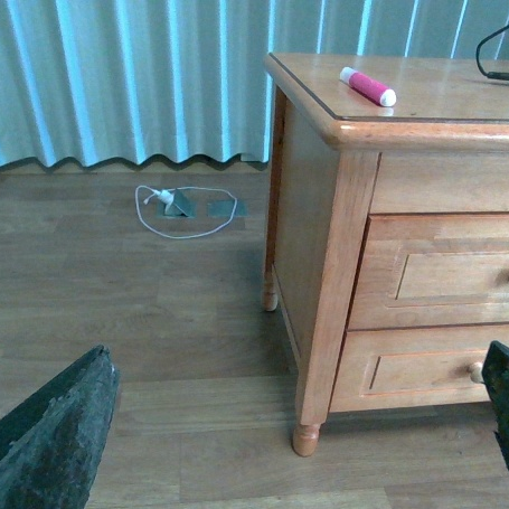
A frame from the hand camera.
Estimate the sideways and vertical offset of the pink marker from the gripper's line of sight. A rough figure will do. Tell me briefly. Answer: Adjust 11 centimeters to the right and 1 centimeter up.
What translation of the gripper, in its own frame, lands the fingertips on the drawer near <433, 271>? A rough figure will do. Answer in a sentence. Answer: It's 19 centimeters to the right, 17 centimeters down and 34 centimeters forward.
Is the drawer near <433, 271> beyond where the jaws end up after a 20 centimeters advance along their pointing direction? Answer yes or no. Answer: Yes
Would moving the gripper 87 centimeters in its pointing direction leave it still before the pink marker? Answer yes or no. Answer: No
